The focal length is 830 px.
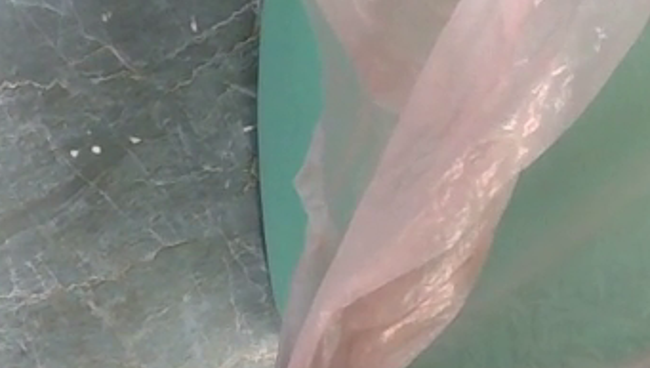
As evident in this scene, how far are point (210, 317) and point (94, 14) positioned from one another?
114 millimetres

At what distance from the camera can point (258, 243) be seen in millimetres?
312

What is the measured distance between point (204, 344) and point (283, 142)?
0.265 feet

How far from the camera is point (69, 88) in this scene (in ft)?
0.934

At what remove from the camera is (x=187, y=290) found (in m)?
0.303

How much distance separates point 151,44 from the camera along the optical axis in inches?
11.58

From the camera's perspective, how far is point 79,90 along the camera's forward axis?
11.25 inches

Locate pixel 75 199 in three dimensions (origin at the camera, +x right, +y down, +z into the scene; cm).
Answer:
(-8.6, 0.6, 28.7)

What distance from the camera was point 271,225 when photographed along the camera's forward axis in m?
0.311

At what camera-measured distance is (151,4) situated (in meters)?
0.294

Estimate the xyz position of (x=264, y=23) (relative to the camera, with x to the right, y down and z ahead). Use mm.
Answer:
(-21, -56, 299)

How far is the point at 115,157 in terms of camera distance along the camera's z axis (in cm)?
29.1

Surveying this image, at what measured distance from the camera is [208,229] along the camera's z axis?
30.5cm

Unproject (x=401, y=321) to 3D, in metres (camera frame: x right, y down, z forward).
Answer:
(0.011, 0.020, 0.120)
